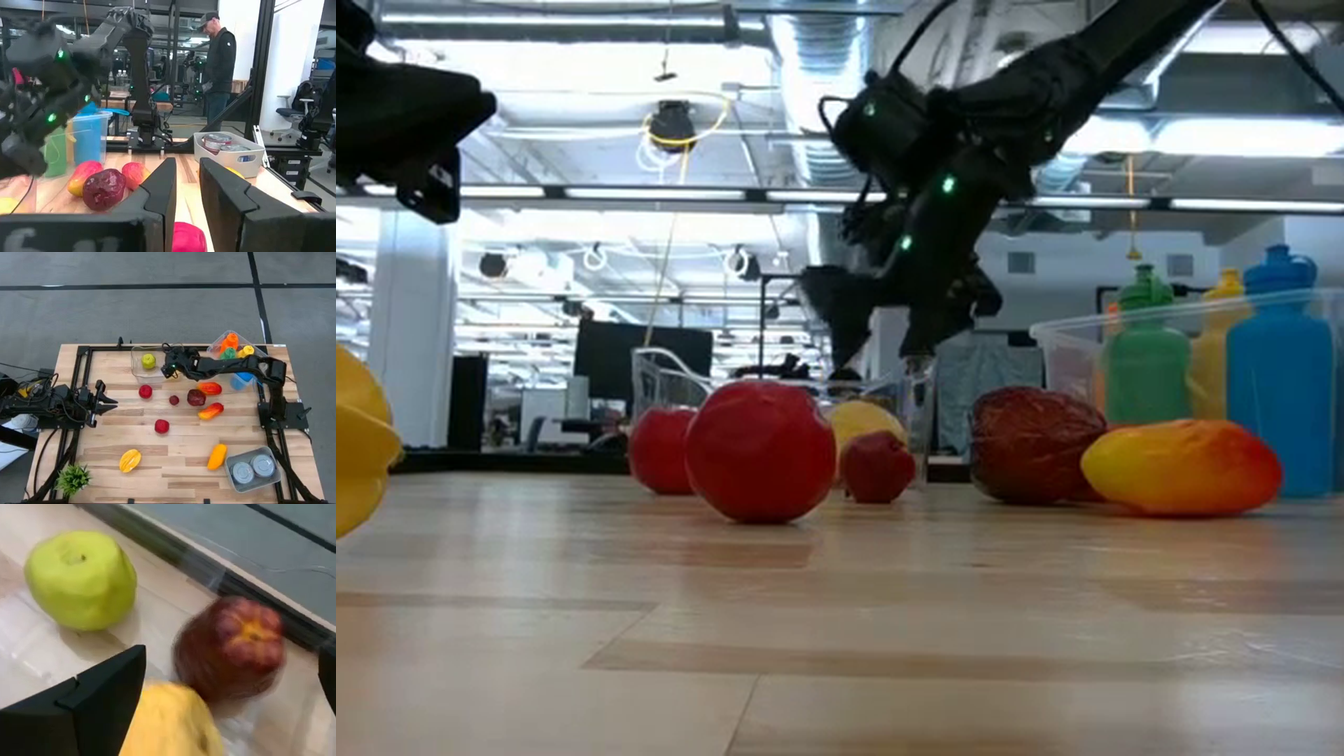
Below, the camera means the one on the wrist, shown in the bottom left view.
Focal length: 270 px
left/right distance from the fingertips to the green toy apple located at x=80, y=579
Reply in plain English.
9.3 cm to the left, more or less.

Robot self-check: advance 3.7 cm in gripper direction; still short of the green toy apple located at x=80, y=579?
yes

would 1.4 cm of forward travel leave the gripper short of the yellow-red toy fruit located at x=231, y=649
yes

